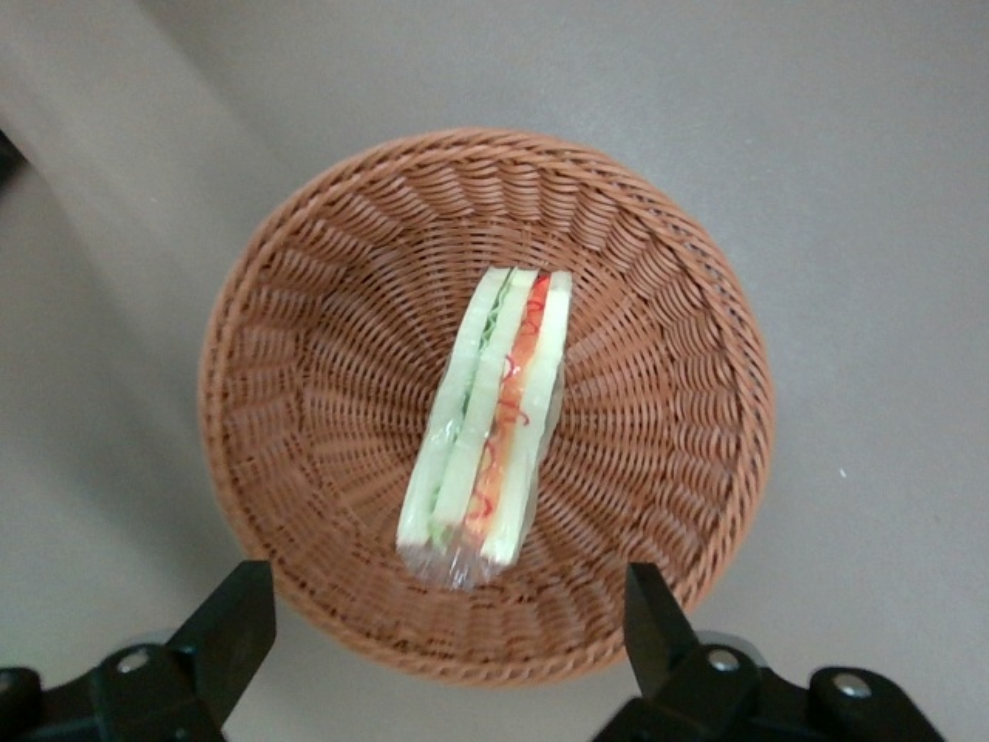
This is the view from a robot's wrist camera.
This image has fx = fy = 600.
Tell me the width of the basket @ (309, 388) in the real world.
288 millimeters

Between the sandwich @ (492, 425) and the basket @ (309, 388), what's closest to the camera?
The sandwich

